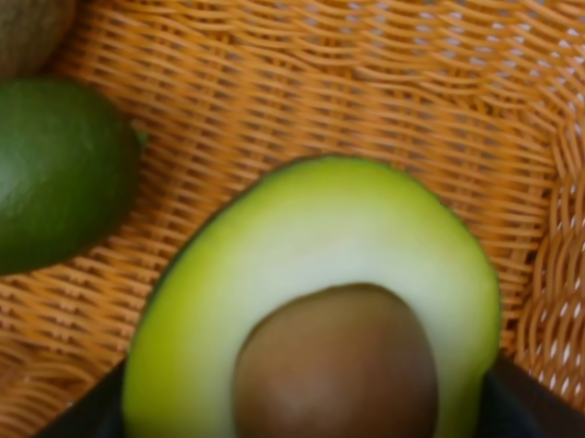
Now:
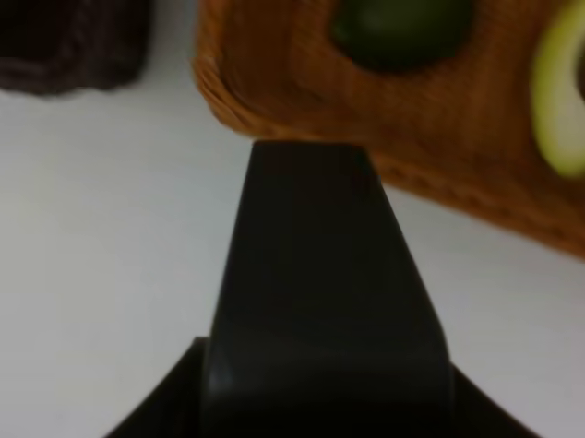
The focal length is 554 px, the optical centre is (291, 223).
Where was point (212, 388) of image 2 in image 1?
on the gripper
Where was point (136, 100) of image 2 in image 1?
out of view
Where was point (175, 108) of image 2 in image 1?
out of view
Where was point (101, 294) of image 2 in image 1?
out of view
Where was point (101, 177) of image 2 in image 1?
out of view
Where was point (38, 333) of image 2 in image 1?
out of view
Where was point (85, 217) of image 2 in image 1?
out of view
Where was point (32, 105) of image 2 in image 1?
out of view
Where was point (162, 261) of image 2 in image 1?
out of view
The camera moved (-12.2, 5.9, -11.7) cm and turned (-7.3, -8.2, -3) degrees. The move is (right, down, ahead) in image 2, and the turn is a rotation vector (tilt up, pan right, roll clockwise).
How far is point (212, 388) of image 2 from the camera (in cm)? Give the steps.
In image 1: it moves with the camera, so can't triangulate
Depth ≈ 8.3 cm
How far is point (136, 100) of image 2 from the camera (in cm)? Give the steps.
In image 1: out of view, so can't triangulate
Depth ≈ 36.1 cm
